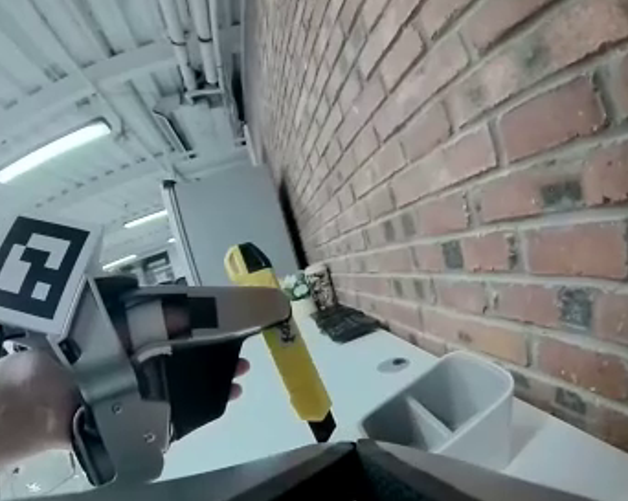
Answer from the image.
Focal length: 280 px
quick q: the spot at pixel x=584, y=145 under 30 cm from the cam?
yes
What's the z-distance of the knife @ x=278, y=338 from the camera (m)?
about 0.194 m
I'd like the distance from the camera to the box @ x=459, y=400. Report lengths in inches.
about 8.8 in
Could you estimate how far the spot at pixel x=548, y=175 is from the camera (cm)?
about 19.7 cm
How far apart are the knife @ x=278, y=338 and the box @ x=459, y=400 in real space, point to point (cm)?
about 19.2 cm
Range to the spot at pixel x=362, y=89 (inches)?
about 19.2 in
